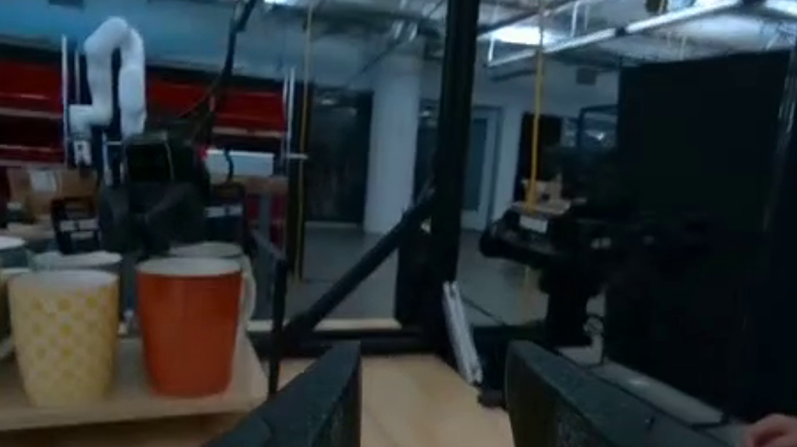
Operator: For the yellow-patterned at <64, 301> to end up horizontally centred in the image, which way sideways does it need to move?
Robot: right
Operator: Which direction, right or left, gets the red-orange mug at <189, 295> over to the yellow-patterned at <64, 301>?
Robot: left
